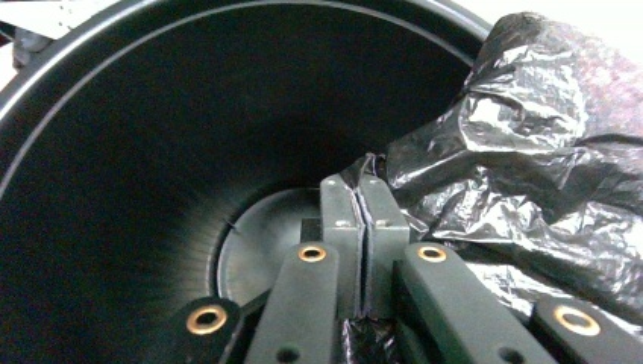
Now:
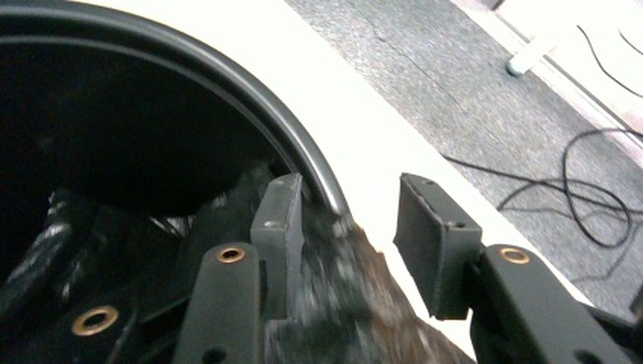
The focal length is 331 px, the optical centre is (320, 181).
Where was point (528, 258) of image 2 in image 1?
on the gripper
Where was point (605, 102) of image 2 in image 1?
out of view
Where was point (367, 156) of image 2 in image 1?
hidden
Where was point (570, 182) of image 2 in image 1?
out of view
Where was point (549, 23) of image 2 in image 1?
out of view
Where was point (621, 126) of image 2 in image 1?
out of view
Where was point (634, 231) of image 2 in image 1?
out of view
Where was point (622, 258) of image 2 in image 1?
out of view
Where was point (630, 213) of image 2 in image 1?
out of view
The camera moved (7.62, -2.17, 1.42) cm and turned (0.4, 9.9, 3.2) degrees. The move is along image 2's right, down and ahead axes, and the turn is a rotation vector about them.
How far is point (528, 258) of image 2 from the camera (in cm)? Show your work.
Match in image 1: it moves with the camera, so can't triangulate
Depth ~ 6.6 cm
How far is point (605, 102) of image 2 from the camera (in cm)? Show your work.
Match in image 1: out of view, so can't triangulate
Depth ~ 142.5 cm
